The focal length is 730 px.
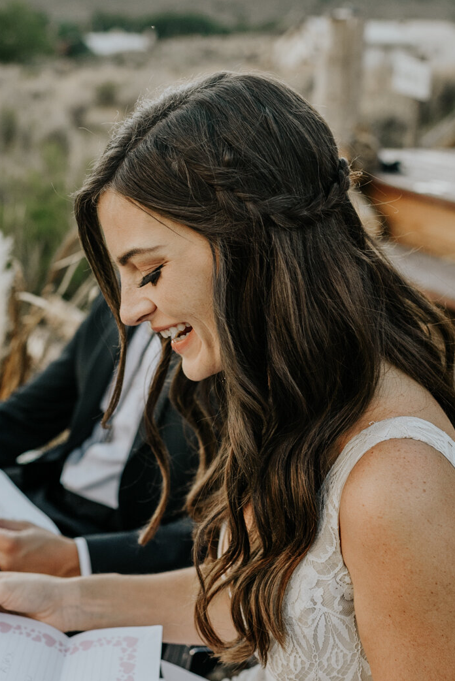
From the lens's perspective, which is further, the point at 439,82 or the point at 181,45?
the point at 181,45

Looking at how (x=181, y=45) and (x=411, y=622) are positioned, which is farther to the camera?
(x=181, y=45)

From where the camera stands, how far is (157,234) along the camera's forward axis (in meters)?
1.04

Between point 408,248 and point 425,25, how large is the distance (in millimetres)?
20215

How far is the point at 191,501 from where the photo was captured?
1.44 m

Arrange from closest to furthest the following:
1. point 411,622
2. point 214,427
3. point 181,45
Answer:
point 411,622 → point 214,427 → point 181,45

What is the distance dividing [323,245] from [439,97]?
43.8ft

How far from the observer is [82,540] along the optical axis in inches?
64.2

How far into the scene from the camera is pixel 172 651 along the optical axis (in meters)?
1.56

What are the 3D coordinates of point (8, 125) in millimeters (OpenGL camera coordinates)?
(-2909, 2853, -9480)

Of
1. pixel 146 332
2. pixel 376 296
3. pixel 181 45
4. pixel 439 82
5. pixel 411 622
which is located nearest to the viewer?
pixel 411 622

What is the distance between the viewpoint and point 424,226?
395 centimetres

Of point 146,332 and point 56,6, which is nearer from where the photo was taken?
point 146,332

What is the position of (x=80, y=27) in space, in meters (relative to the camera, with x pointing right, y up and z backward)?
(-5.59, 11.93, -27.19)

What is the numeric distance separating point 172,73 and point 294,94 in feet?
48.4

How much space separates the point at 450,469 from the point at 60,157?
7400 millimetres

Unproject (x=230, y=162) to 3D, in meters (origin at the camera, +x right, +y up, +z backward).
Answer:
(0.00, 0.24, -0.97)

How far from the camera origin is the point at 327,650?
1046mm

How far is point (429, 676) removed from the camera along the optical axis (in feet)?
2.87

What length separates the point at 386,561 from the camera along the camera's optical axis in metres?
0.88

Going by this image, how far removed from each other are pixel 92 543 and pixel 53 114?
958 centimetres

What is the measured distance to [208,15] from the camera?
32.2m

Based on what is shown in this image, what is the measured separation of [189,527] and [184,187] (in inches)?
38.5
